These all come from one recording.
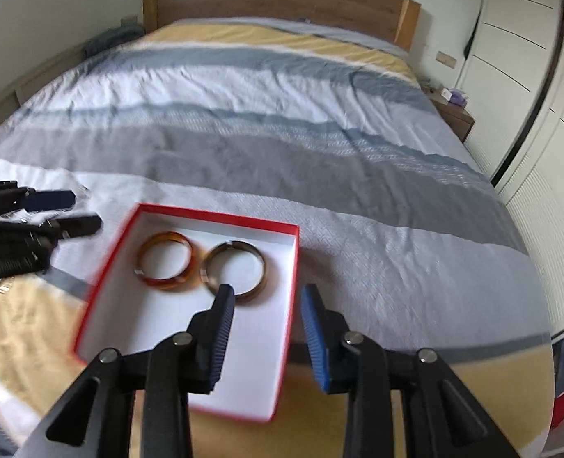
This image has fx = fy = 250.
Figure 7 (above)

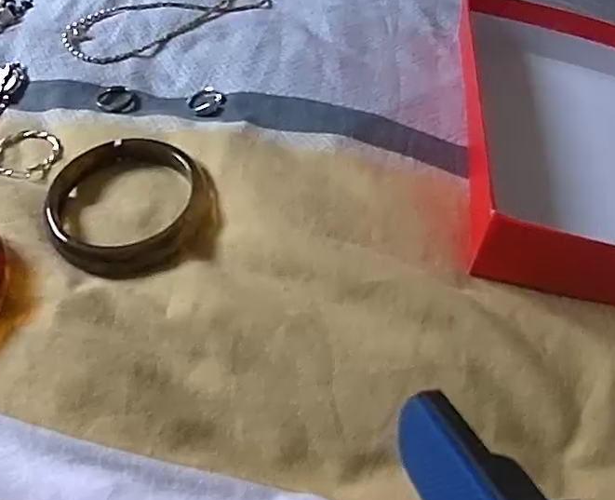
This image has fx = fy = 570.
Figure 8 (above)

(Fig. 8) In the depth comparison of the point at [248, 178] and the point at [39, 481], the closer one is the point at [39, 481].
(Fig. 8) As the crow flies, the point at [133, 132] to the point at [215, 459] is 173 millimetres.
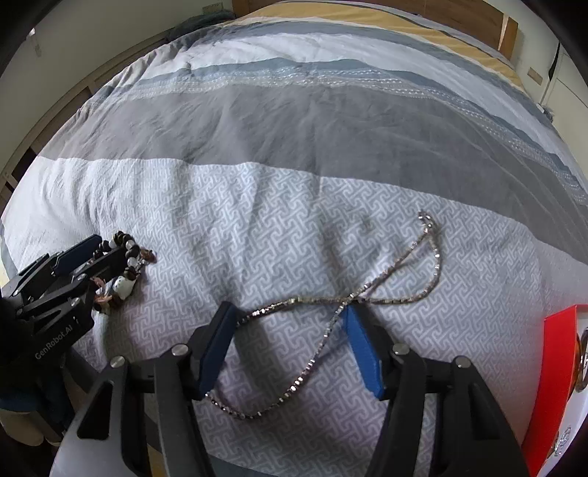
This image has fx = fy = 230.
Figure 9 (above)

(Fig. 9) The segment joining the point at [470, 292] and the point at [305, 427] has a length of 111 millimetres.
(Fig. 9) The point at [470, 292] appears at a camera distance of 96 millimetres.
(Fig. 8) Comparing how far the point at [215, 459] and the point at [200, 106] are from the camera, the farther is the point at [200, 106].
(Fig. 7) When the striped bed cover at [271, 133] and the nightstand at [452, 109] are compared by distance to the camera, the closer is the striped bed cover.
